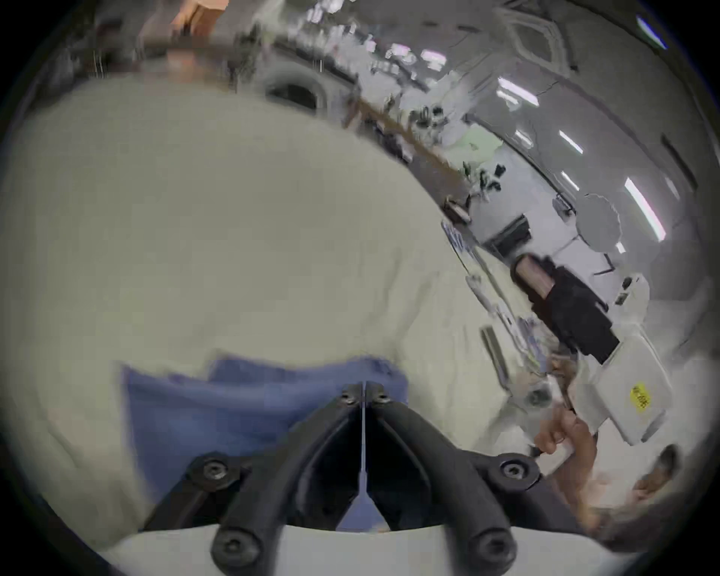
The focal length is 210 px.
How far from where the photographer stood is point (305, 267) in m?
0.248

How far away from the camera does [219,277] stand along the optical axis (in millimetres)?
175

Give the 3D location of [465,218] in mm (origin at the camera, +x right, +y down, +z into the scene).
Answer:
(1971, -1303, 3541)

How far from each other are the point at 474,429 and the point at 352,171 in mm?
647

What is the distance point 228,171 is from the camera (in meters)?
0.251

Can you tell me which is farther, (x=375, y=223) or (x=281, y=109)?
(x=281, y=109)

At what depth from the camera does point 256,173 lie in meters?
0.286

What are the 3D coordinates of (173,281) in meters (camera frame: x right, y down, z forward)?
(-0.166, -0.006, 0.143)

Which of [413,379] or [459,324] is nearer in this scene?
[413,379]

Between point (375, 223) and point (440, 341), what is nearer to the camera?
point (440, 341)

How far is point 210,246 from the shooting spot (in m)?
0.183

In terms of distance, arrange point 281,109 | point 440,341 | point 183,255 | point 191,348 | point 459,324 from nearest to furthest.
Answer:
1. point 191,348
2. point 183,255
3. point 440,341
4. point 459,324
5. point 281,109

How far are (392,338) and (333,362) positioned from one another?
0.096m

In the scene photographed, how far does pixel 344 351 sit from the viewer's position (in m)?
0.217

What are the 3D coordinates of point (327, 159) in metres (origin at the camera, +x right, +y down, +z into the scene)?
(-0.085, -0.335, 0.486)

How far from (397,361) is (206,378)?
0.684 ft

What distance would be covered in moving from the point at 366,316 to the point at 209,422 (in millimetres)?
204

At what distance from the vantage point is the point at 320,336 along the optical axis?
0.693 ft

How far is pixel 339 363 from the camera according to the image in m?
0.204

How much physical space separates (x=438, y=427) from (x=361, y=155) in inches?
33.03

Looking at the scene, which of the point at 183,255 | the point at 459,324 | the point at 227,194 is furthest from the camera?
the point at 459,324

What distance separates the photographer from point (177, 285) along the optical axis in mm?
144

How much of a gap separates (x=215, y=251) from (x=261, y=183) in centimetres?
15.6
